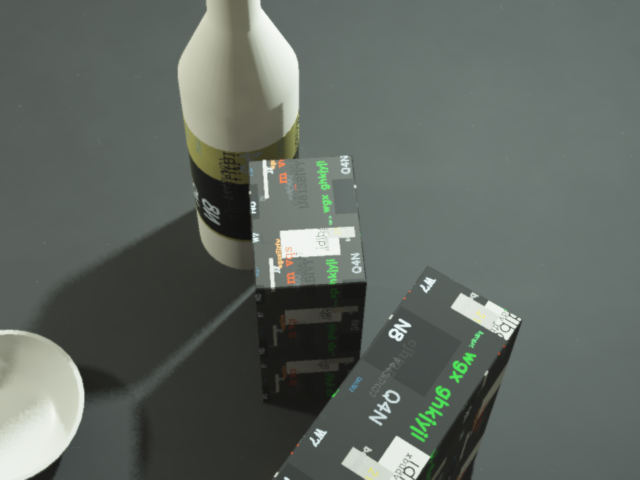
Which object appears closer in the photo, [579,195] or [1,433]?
[1,433]

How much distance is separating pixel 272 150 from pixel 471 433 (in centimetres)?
22.1

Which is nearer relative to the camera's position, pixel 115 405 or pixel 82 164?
pixel 115 405

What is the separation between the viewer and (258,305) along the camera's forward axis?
70.5cm

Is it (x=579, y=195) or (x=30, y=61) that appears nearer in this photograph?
(x=579, y=195)

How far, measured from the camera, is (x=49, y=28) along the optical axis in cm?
100.5

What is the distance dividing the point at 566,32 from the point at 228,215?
369 mm

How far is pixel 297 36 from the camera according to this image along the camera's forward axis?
1.004m

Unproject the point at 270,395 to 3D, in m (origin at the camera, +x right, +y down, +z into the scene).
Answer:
(-0.034, 0.108, 0.817)

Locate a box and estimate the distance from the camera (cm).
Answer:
(306, 274), 69.3 cm

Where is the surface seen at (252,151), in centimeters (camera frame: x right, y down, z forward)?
(-4.3, -5.7, 75.7)

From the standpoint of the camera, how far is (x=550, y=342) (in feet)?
2.804

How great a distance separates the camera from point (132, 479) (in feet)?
2.615

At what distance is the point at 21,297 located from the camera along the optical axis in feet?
2.851

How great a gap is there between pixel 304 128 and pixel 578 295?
0.255 meters

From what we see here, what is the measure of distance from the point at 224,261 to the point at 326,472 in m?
0.322

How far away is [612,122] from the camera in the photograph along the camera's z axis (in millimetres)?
960

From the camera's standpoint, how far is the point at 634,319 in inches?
34.07
